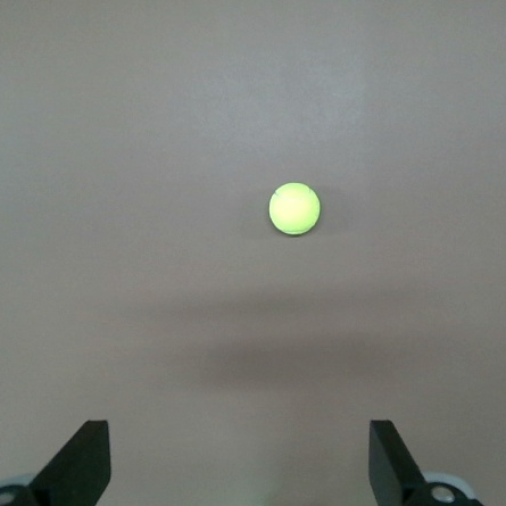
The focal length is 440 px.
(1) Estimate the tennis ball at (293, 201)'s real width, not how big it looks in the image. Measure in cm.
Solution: 6.4 centimeters
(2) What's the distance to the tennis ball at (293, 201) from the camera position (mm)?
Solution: 556 millimeters
